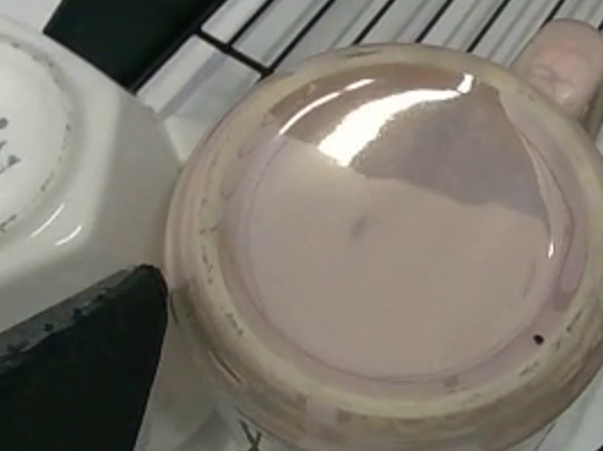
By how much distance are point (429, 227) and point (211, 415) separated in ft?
0.44

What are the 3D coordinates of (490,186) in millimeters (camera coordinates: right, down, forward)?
(33, -7, 152)

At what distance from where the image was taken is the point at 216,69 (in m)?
0.31

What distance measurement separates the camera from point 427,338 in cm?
14.2

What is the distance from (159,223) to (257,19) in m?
0.16

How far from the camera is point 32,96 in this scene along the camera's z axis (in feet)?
0.57

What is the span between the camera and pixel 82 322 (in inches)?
5.24

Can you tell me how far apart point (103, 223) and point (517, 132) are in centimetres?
7.7

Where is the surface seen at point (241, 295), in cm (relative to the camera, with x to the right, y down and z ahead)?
(-0.9, 1.1, 14.7)

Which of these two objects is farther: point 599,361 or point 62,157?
point 62,157

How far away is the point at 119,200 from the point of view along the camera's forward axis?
173 millimetres

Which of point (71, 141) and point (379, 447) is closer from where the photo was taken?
point (379, 447)

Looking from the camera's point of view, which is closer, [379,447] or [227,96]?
[379,447]

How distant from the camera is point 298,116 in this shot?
159mm

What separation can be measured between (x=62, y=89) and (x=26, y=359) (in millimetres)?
72

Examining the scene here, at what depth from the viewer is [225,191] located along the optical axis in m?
0.15

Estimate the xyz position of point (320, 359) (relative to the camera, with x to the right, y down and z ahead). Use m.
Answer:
(0.004, 0.021, 0.142)

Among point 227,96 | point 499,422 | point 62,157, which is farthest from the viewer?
point 227,96

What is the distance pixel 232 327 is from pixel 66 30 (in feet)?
0.46

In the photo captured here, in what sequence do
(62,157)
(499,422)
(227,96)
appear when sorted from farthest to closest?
(227,96)
(62,157)
(499,422)

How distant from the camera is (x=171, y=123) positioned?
20.1 centimetres

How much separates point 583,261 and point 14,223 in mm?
99

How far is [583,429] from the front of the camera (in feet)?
0.84
